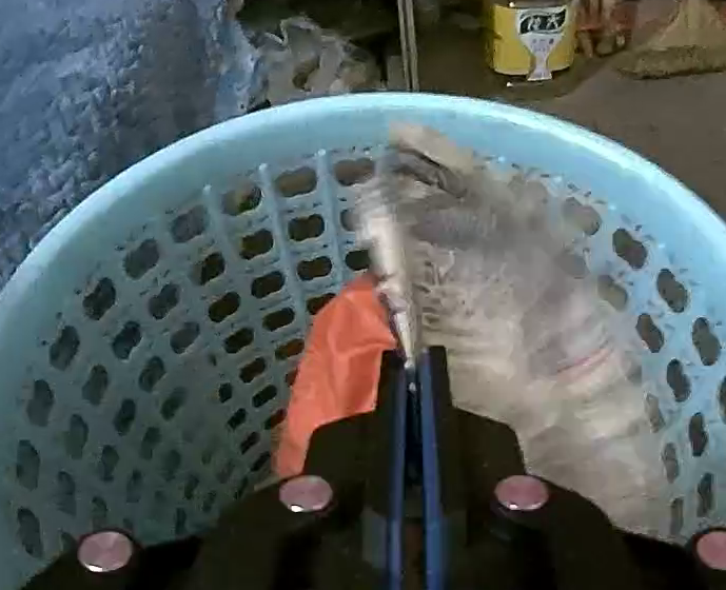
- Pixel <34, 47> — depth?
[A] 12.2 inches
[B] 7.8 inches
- [A] 12.2 inches
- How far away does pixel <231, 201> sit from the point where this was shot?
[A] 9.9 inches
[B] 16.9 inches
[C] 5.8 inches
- [A] 9.9 inches
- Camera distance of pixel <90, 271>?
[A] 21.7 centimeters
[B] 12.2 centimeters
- [A] 21.7 centimeters
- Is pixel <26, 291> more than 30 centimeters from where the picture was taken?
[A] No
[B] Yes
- [A] No
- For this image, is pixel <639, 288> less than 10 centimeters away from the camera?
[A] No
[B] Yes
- [A] No
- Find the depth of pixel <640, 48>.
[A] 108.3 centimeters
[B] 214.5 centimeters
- [A] 108.3 centimeters
